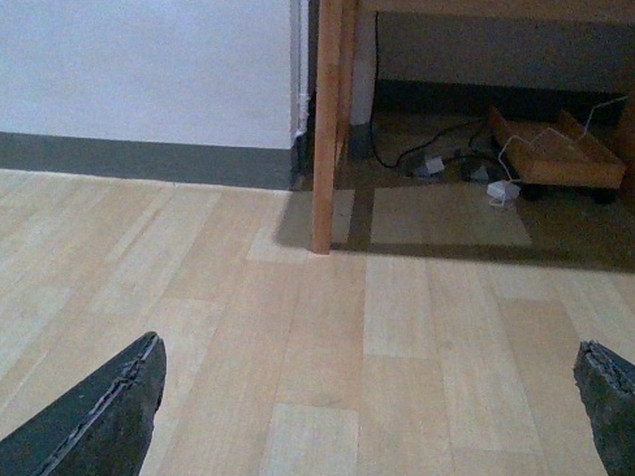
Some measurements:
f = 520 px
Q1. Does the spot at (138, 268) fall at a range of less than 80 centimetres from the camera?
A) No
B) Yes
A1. A

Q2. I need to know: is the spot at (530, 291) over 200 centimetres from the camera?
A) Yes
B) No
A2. B

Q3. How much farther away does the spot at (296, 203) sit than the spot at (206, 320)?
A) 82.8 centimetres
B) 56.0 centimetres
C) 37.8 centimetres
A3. C

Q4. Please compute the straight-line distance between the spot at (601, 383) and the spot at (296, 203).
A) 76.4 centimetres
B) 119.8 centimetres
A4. B

